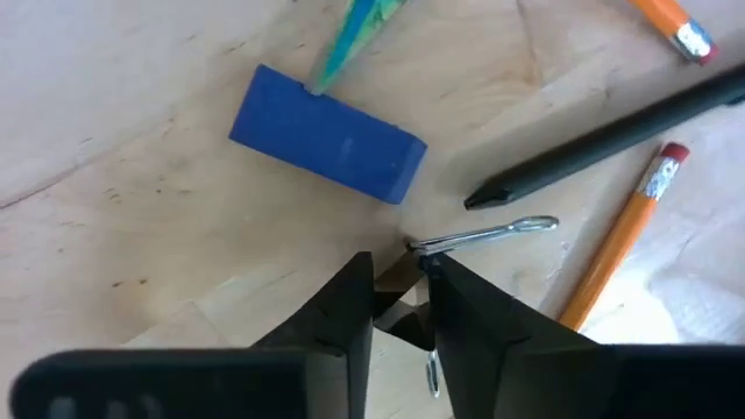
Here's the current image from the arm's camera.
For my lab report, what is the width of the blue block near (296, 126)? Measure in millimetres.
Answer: Approx. 19 mm.
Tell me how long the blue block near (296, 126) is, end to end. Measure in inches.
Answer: Approx. 1.9 in.
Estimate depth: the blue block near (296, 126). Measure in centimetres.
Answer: Approx. 9.4 cm.
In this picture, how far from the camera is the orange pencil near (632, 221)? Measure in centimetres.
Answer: Approx. 12.9 cm.
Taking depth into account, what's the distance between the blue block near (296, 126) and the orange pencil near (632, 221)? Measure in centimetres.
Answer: Approx. 11.7 cm.
